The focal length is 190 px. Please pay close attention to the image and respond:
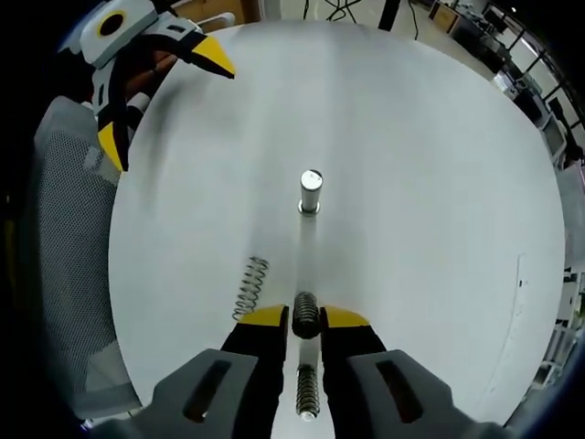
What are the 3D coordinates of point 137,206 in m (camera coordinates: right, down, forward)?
(-0.178, -0.019, 0.158)

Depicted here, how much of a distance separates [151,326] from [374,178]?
0.869 ft

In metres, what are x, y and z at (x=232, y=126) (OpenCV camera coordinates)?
(-0.067, -0.097, 0.169)

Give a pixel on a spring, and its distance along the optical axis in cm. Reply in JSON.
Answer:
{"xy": [306, 314], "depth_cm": 11.0}

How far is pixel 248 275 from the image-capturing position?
0.478 ft

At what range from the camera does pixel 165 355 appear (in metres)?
0.130

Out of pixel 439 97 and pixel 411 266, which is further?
pixel 439 97

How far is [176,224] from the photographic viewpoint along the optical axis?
0.153 m

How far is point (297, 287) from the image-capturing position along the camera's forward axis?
0.472ft

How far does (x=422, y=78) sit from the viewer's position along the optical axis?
0.186m

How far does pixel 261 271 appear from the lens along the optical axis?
0.146 meters

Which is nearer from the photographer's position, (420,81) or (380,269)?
(380,269)

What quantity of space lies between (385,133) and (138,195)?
273 millimetres

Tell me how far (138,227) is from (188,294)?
0.095 meters

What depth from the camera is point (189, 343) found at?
0.441 feet

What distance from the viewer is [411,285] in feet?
0.466

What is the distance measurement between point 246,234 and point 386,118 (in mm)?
182

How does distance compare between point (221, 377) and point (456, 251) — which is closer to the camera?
point (221, 377)
